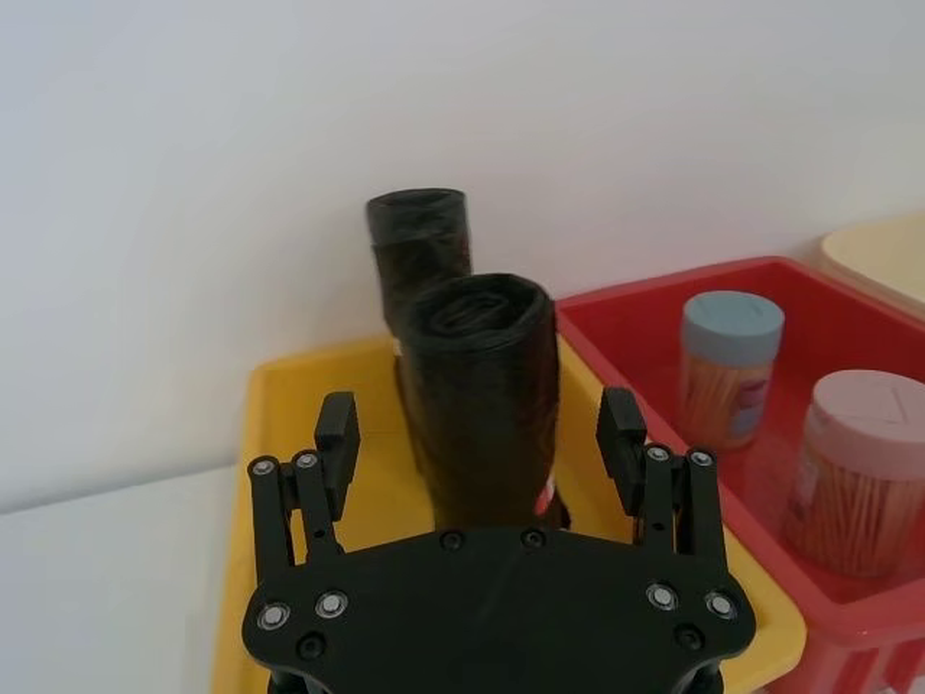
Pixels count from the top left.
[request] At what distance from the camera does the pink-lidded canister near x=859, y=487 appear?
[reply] It's roughly 238 mm from the lens.
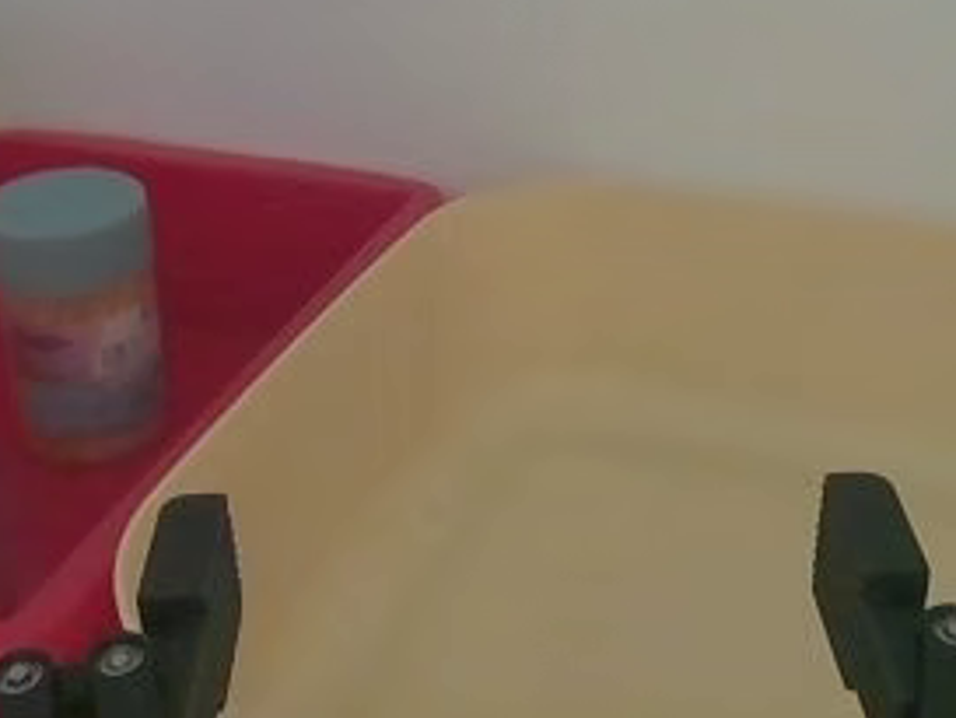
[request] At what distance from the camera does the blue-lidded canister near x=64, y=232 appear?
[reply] It's roughly 388 mm from the lens.
